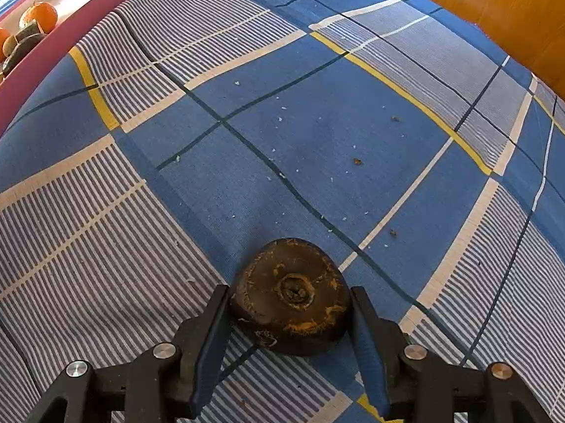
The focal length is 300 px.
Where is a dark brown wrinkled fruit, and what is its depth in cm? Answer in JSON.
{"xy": [291, 296], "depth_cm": 10.0}
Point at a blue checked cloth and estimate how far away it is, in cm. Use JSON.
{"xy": [275, 89], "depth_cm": 17.0}
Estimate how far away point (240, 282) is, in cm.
10.6
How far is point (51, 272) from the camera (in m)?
0.11
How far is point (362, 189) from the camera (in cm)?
14.8
